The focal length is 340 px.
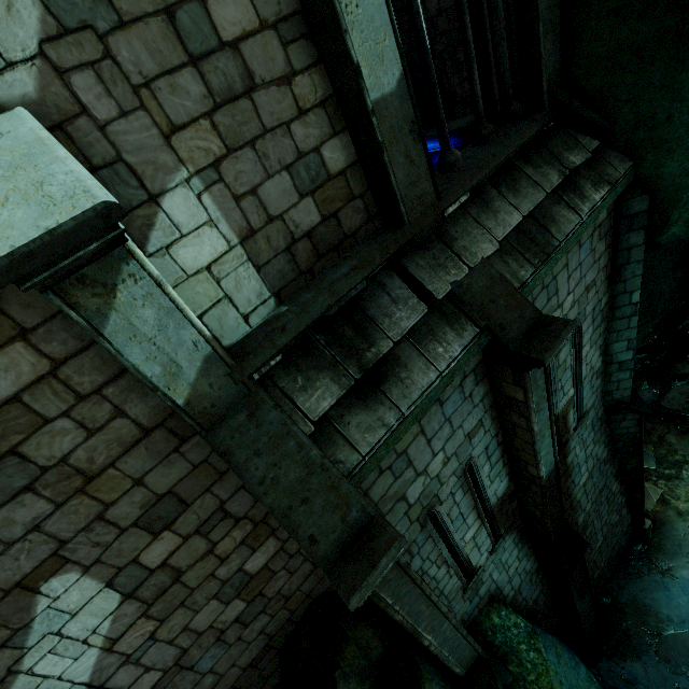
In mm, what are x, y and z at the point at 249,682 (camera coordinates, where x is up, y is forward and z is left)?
(-5090, 5195, 1437)

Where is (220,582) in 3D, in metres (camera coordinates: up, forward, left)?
(-3.02, 4.36, 1.57)

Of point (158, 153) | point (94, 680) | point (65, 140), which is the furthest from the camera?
point (94, 680)

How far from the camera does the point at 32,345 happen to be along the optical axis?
104 inches

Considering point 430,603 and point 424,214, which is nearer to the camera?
point 424,214

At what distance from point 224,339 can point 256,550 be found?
2972 millimetres

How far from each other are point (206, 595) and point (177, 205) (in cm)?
453

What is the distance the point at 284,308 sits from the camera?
372cm

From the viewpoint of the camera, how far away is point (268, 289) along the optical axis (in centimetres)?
368

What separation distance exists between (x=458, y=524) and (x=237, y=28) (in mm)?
6888

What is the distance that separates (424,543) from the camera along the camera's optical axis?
5.19 m

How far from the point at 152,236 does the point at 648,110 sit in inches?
260

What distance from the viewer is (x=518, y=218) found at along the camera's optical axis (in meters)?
4.64

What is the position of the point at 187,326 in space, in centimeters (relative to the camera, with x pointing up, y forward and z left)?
(15, 289, 131)

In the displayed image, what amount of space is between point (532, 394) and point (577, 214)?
264 centimetres

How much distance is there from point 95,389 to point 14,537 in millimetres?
1409

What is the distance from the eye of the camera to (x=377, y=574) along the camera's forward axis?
293 centimetres

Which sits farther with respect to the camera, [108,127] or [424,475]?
[424,475]

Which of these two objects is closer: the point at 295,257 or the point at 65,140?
the point at 65,140

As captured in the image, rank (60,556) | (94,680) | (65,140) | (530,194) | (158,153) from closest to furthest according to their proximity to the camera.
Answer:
(65,140), (158,153), (60,556), (94,680), (530,194)

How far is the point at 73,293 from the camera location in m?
2.38

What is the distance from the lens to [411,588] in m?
4.12

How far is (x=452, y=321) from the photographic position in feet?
13.3
